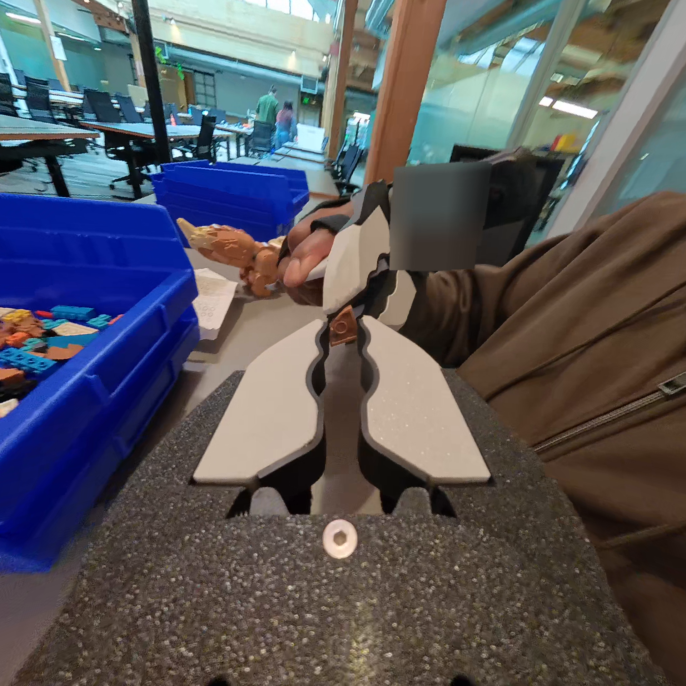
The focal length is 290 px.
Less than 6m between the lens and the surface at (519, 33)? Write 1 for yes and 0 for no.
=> 1
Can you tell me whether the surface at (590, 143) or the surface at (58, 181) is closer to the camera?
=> The surface at (590, 143)
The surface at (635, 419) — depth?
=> 0.21m
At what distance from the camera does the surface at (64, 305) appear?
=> 0.27m
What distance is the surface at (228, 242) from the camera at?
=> 0.37m
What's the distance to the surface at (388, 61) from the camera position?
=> 1.33m
